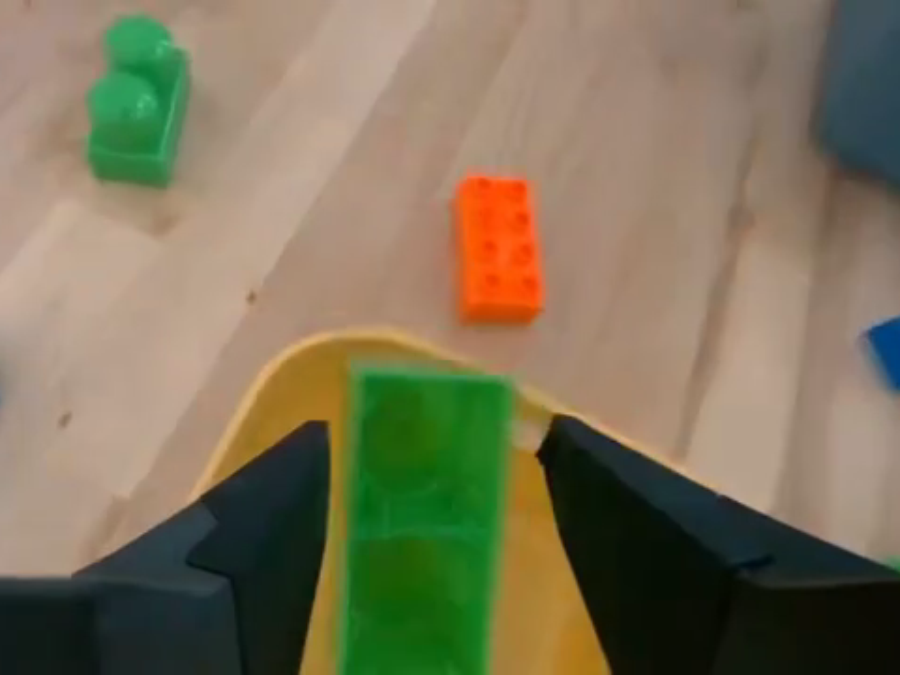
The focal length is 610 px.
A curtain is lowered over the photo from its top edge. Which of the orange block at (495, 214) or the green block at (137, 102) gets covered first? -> the green block
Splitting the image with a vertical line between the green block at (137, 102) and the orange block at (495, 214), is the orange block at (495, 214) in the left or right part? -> right
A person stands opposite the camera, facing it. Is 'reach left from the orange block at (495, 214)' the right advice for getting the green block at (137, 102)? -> no
